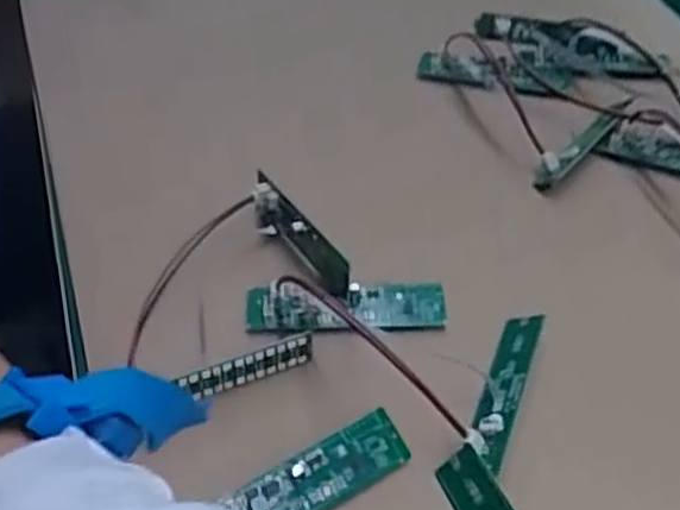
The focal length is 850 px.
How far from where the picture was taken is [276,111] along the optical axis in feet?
2.624

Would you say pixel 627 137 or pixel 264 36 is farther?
pixel 264 36

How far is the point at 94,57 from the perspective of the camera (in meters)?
0.650

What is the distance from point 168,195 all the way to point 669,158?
2.204 ft

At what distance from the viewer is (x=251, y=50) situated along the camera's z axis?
688 millimetres

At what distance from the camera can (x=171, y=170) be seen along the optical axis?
920mm

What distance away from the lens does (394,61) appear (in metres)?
0.771

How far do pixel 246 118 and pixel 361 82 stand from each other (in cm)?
11.1

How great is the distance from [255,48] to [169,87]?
0.320 ft

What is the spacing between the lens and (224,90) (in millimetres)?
752

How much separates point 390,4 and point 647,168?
0.323m

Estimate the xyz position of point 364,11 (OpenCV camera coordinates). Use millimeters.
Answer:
(18, -190, 698)

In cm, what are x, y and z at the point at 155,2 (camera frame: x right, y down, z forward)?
(-12.4, -16.6, 58.3)

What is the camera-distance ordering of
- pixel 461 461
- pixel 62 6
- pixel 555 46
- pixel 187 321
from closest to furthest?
pixel 461 461 < pixel 187 321 < pixel 555 46 < pixel 62 6

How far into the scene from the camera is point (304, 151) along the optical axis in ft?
2.893

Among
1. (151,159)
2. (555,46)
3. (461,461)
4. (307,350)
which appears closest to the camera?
(461,461)

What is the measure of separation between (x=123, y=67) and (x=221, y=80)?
0.092 meters

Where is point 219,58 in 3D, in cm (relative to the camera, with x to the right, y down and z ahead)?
(-9.8, -15.7, 70.5)

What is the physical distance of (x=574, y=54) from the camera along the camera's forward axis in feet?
1.655

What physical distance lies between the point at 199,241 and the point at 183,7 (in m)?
0.274

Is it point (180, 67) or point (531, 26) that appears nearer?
point (531, 26)

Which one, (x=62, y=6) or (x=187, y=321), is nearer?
(x=187, y=321)

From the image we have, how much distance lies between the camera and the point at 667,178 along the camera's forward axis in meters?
0.436
